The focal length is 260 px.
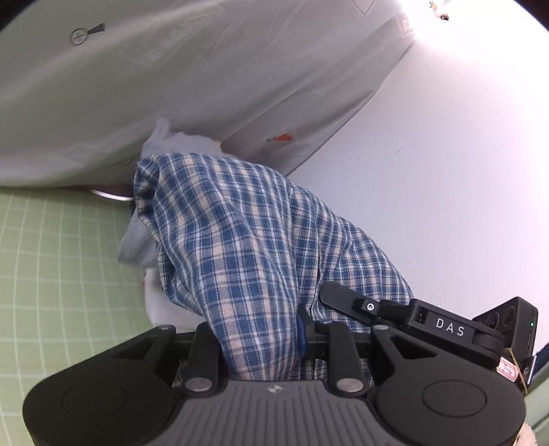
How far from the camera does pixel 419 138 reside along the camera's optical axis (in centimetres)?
41.3

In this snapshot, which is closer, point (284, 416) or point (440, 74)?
point (284, 416)

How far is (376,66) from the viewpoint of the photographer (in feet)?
1.34

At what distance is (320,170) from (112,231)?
46.5cm

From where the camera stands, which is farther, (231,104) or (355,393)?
(231,104)

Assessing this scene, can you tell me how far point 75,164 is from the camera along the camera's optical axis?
30.0 centimetres

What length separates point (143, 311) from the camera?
0.38 m

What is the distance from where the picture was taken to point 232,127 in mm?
423

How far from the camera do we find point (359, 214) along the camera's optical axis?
0.49 m

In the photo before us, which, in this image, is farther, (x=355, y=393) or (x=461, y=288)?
(x=461, y=288)

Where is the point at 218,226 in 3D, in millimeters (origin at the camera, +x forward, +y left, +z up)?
(101, 22, 12)

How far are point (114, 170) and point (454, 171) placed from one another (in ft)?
1.98

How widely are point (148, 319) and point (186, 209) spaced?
34.6cm

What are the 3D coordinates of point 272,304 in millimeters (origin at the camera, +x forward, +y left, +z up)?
(95, 0, -18)

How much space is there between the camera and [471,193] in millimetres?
346

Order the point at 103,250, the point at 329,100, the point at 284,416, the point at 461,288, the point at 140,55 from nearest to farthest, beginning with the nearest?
the point at 284,416 < the point at 140,55 < the point at 461,288 < the point at 103,250 < the point at 329,100

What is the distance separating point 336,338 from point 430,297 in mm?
394

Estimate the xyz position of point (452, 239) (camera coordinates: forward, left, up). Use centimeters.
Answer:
(36.9, -31.1, 2.7)

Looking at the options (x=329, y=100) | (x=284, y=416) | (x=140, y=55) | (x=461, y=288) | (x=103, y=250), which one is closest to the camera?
(x=284, y=416)

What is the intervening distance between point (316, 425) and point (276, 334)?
46 millimetres

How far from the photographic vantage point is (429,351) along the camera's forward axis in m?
0.07

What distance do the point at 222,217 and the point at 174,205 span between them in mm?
27

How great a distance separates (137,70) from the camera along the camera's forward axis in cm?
23.8
